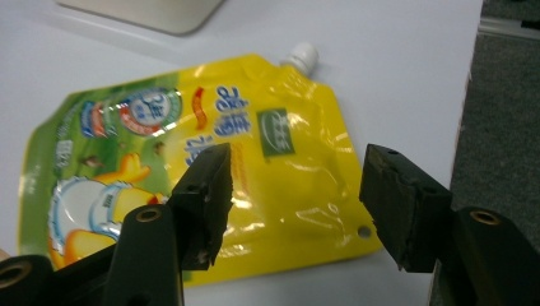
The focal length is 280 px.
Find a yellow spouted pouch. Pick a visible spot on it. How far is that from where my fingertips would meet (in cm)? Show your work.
Where the fingertips would meet: at (291, 168), depth ≈ 11.2 cm
Yellow spouted pouch: at (280, 145), depth ≈ 16.5 cm
Ahead = object depth - fingertip depth = 16.5 - 11.2 = 5.3 cm
Right of the fingertips ≈ -0.2 cm
Down from the fingertips ≈ -1.0 cm
Distance = √(ahead² + right² + down²) = √(5.3² + (-0.2)² + (-1.0)²) = 5.4 cm
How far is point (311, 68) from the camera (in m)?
0.201
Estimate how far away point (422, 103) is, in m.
0.184
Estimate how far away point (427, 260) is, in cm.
7.1
